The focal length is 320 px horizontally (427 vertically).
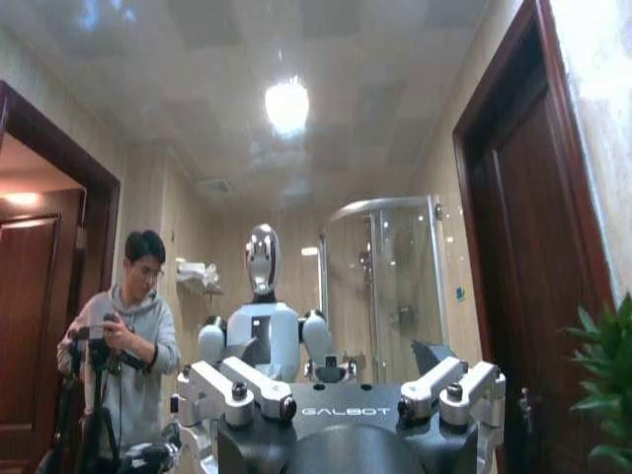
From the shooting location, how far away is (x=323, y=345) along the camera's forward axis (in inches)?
45.78
